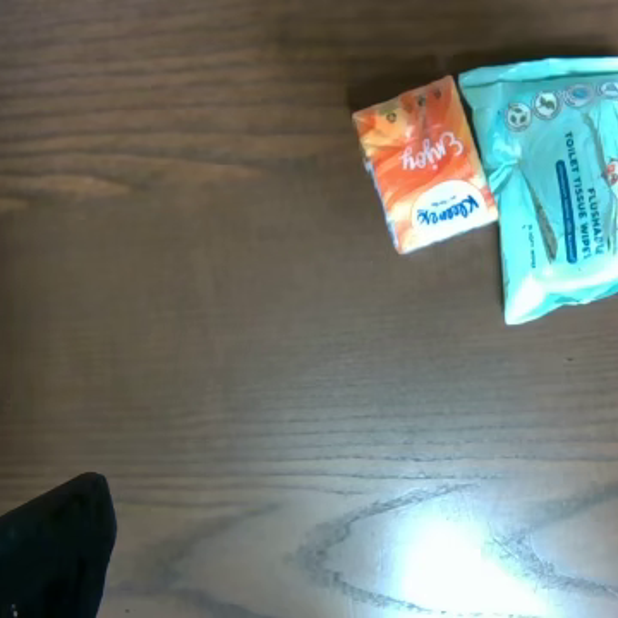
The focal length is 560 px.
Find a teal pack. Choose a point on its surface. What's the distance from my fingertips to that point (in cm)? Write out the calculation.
Where the fingertips would meet: at (369, 508), depth ≈ 9.5 cm
Teal pack: at (579, 246), depth ≈ 25.8 cm
Ahead = object depth - fingertip depth = 25.8 - 9.5 = 16.3 cm
Right of the fingertips ≈ 9.5 cm
Down from the fingertips ≈ -6.4 cm
Straight-line distance = √(ahead² + right² + down²) = √(16.3² + 9.5² + (-6.4)²) = 19.9 cm
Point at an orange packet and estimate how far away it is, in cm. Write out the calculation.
Pixel: (414, 129)
Edge pixels: (400, 94), (449, 235)
Size in pixels = √((449 - 400)² + (235 - 94)²) = 149 px
True size ≈ 7.3 cm
Distance from the camera = focal length · true size / size in pixels = 560 · 7.3 / 149 = 27.4 cm
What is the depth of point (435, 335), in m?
0.30
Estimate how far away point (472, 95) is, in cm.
27.5
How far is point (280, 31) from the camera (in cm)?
30.5
